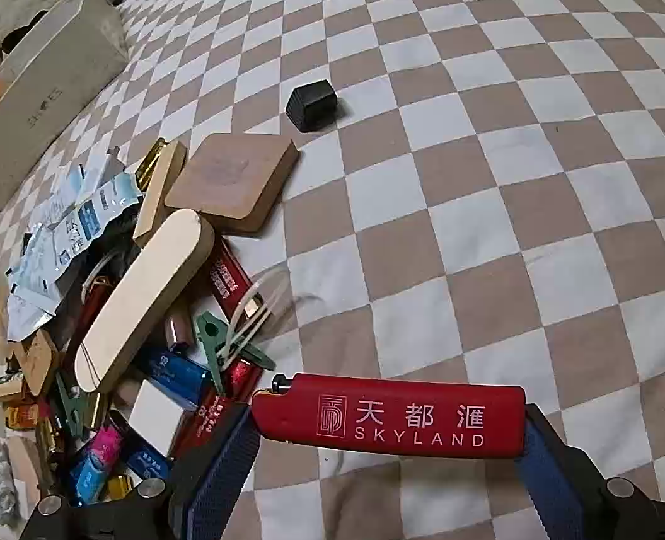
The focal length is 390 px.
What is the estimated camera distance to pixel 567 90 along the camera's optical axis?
0.19m

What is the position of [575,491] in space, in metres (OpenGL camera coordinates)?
(0.050, -0.046, -0.060)

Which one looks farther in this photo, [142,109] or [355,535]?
[142,109]

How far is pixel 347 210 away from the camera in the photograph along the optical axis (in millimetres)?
212

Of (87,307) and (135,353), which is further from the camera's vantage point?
(87,307)

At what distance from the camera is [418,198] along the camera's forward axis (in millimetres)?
200

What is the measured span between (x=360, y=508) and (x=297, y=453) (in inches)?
1.60

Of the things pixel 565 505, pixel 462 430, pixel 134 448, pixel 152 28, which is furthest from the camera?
pixel 152 28

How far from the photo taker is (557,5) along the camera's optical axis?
0.734 ft

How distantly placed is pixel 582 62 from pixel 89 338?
372 mm

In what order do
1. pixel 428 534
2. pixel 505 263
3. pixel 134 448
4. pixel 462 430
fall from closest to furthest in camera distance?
1. pixel 462 430
2. pixel 428 534
3. pixel 505 263
4. pixel 134 448

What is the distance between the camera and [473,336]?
0.17 m

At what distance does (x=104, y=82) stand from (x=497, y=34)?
470 millimetres

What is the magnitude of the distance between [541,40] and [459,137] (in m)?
0.12

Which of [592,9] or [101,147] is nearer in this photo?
[592,9]

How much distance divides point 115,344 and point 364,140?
192 mm

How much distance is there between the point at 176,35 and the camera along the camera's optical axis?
0.38 m

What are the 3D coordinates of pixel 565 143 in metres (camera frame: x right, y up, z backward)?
(0.127, 0.075, -0.183)

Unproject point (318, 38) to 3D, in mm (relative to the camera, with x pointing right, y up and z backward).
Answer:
(-18, 194, -285)

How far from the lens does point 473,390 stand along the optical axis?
9.9 centimetres

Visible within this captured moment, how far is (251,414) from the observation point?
107 millimetres

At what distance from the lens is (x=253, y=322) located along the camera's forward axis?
0.20 meters

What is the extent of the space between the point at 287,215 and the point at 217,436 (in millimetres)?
151
